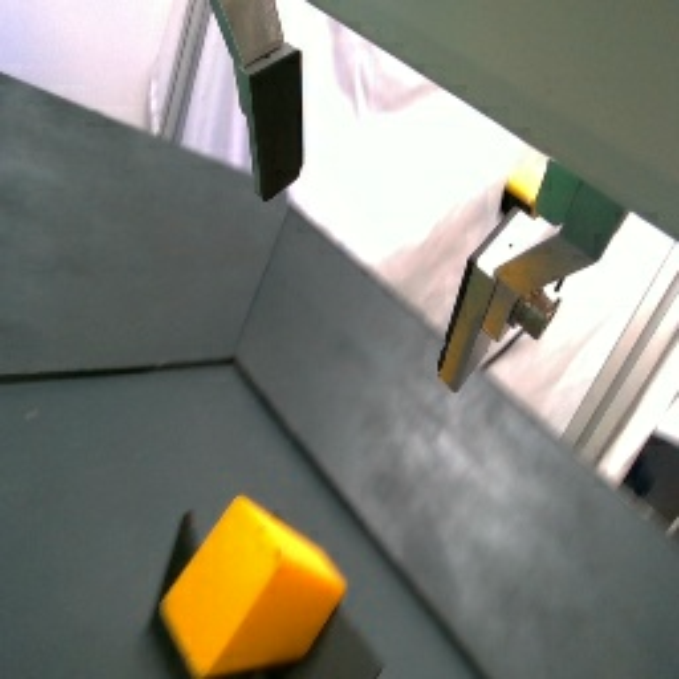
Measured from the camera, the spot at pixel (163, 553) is 31.3 centimeters away.
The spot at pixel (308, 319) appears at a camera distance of 56.1 centimeters.
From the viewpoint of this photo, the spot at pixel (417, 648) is 36.5 centimeters away.
